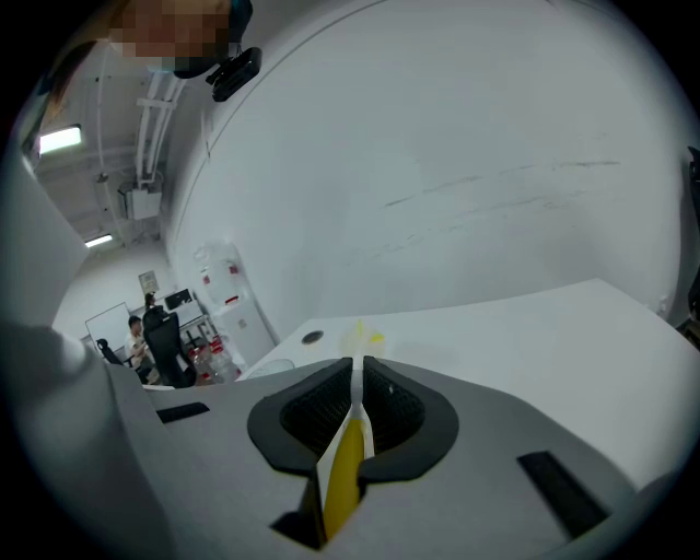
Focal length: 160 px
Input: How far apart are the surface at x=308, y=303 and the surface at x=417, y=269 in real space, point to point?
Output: 58.0 cm
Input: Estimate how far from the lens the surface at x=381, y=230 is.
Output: 58.4 cm
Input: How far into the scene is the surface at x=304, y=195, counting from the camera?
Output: 67.2 cm
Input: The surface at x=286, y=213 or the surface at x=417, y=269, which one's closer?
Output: the surface at x=417, y=269
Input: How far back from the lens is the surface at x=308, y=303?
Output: 86.4 cm
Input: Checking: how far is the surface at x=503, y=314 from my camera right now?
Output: 26.5 cm
